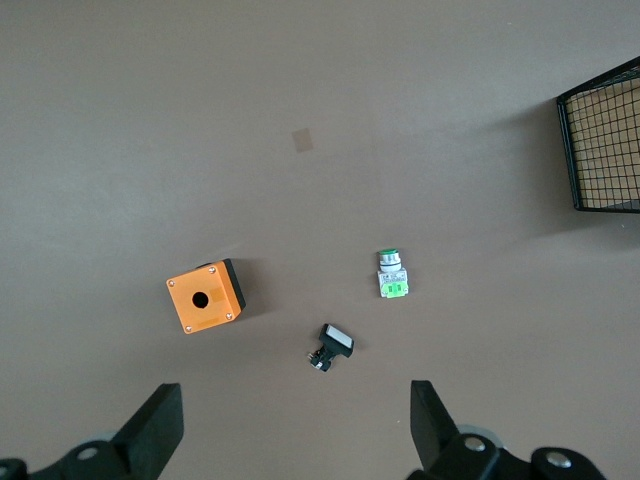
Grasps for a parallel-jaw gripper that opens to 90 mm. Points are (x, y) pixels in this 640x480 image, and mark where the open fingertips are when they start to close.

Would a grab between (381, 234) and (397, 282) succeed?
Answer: No

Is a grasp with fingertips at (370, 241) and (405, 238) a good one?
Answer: No

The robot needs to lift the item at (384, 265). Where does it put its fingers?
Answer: [[369, 274], [411, 269]]

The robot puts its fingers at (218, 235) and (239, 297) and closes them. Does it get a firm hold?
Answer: No

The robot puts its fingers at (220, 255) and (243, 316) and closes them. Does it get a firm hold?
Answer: Yes

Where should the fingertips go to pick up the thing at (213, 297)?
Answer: [[204, 260], [242, 314]]

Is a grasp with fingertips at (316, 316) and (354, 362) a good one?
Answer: Yes

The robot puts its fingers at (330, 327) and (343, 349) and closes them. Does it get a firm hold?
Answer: No

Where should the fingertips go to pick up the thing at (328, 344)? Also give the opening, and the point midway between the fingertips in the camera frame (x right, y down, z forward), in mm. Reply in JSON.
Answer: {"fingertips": [[327, 351], [345, 325]], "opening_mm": 47, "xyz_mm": [19, 135, 555]}

